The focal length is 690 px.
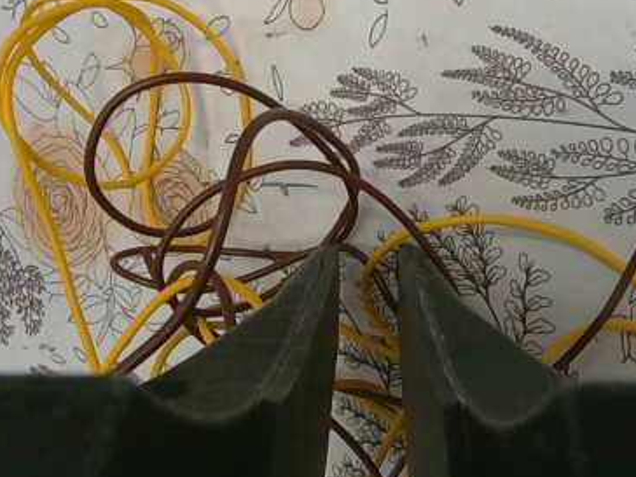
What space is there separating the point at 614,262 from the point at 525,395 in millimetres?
69

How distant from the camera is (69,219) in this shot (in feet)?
0.675

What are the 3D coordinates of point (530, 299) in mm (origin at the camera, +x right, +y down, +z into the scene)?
(44, 13, 141)

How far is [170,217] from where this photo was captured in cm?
18.6

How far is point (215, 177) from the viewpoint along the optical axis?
0.176 metres

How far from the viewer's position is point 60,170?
7.94 inches

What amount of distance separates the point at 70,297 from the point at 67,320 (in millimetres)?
12

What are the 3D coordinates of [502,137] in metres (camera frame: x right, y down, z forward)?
(0.038, -0.021, 0.137)

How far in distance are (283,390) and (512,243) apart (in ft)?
0.247

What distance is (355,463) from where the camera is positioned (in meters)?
0.172

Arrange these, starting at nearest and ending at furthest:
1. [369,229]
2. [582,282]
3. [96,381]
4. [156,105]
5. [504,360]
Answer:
[96,381]
[504,360]
[582,282]
[369,229]
[156,105]

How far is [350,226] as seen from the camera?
0.158 meters

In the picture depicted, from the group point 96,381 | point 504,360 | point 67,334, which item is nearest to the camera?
point 96,381

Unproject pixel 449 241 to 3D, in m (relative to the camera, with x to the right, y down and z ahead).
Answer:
(0.029, 0.001, 0.147)

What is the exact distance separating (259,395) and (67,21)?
6.03 inches

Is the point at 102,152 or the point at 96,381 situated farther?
the point at 102,152

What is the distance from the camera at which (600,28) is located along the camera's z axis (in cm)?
12.3

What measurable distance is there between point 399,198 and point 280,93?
3.8cm

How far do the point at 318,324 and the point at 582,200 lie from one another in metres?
0.060

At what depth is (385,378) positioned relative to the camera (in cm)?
16.3

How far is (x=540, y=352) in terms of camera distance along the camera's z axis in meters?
0.143
